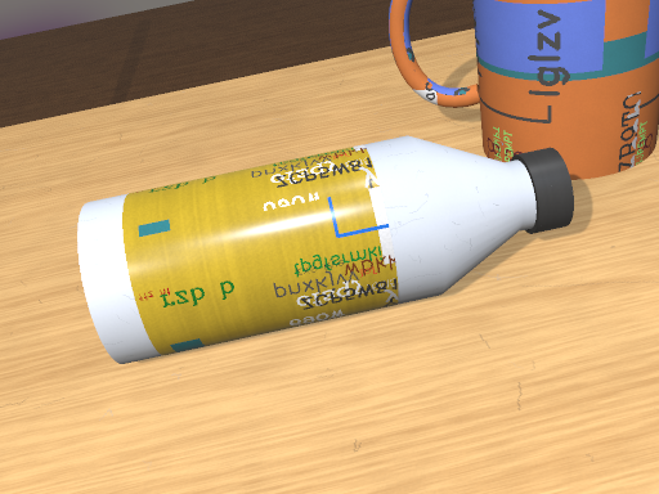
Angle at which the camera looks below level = 32 deg
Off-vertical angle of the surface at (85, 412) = 90 deg
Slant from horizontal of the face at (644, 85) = 89 deg
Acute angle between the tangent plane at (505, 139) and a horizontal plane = 89 deg
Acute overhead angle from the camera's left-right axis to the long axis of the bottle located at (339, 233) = 8 deg
